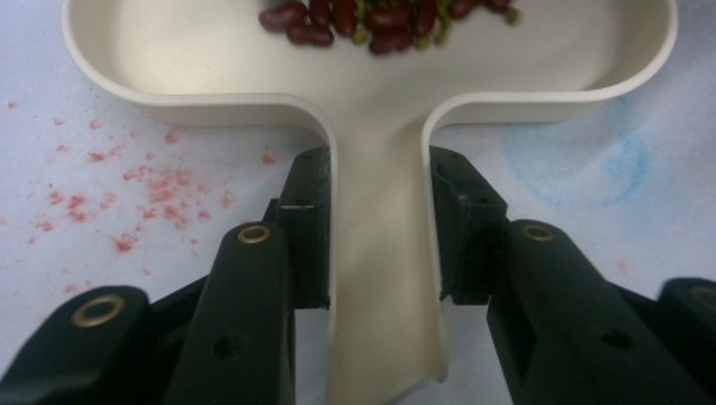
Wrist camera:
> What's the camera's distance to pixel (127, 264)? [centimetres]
11.0 cm
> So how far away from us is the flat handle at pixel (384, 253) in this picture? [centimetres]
10.1 cm
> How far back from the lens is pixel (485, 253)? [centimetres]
7.7 cm
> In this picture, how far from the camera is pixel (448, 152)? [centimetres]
9.8 cm
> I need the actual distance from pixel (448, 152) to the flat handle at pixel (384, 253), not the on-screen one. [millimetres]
32 mm
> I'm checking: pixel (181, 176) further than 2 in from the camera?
yes
